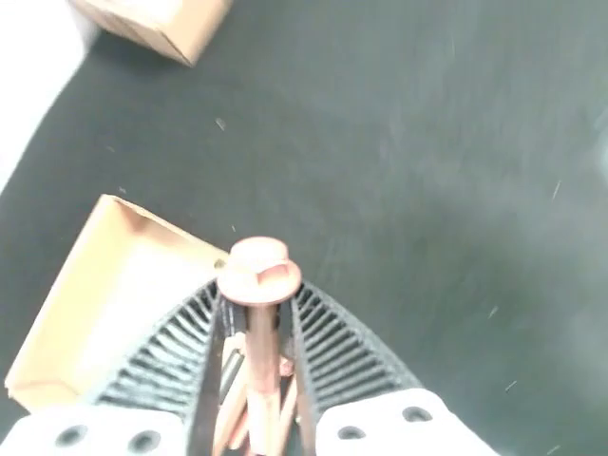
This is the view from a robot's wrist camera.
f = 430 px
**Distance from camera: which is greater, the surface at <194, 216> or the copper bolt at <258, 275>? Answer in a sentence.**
Between the surface at <194, 216> and the copper bolt at <258, 275>, the greater distance from the camera belongs to the surface at <194, 216>.

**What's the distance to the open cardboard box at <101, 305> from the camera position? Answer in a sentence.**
Relative to the camera, the open cardboard box at <101, 305> sits at a depth of 39.5 cm.

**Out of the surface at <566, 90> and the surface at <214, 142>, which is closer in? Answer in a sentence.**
Of the surface at <566, 90> and the surface at <214, 142>, nearest the camera position is the surface at <566, 90>.

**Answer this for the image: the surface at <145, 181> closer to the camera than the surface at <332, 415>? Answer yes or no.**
No

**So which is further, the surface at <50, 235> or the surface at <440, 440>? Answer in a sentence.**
In this photo, of the surface at <50, 235> and the surface at <440, 440>, the more distant one is the surface at <50, 235>.

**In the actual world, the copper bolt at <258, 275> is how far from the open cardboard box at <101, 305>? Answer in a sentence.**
The actual distance between the copper bolt at <258, 275> and the open cardboard box at <101, 305> is close to 33.3 cm.

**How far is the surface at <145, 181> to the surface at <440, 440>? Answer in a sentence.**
From the surface at <145, 181> to the surface at <440, 440> it is 38.4 cm.

